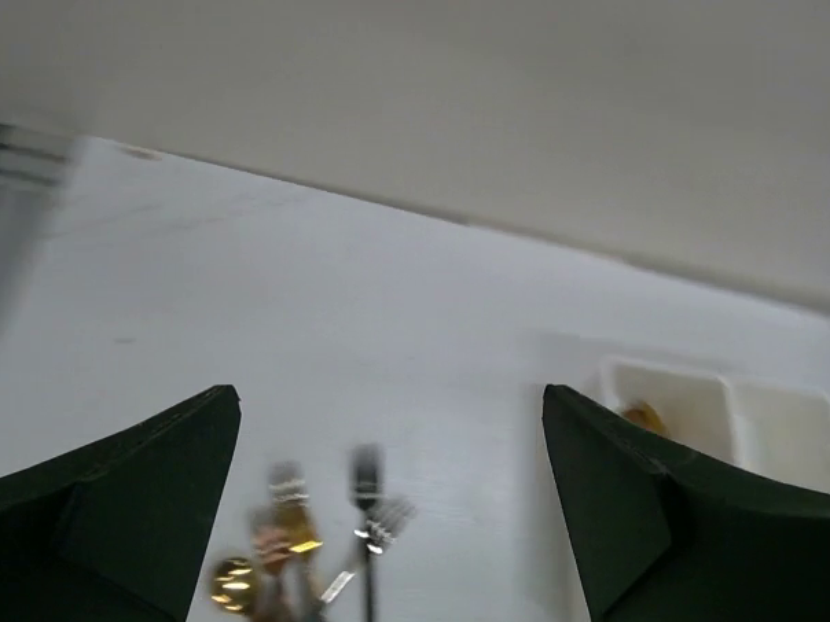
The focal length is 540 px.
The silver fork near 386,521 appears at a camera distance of 49 cm.
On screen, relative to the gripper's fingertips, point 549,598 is lower.
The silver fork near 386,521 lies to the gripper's left.
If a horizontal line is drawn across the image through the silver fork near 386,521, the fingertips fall above it.
